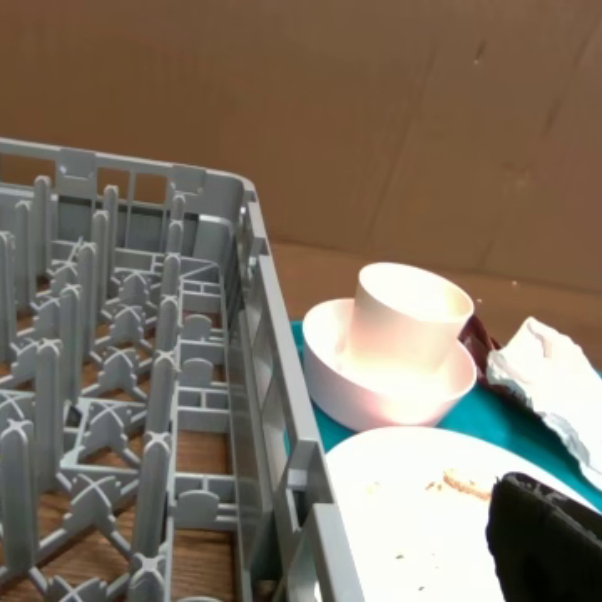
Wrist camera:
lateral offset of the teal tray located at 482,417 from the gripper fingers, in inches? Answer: 7.2 to the right
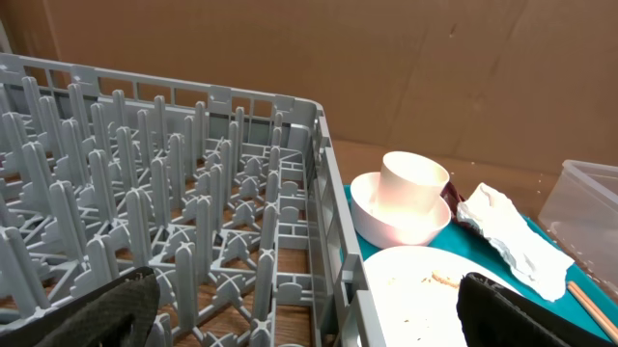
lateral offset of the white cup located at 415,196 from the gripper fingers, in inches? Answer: 4.5 to the right
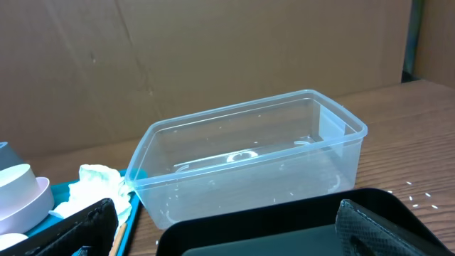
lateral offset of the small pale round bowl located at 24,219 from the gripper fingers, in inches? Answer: 12.5 to the left
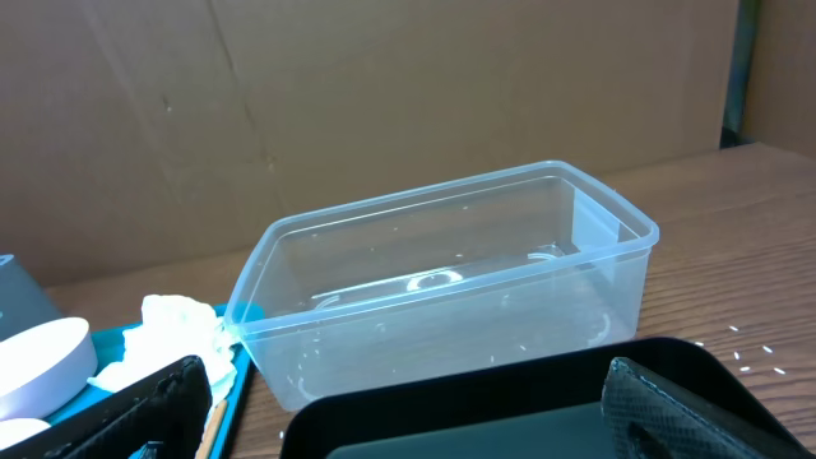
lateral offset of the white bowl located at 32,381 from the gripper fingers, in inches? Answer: 12.4 to the left
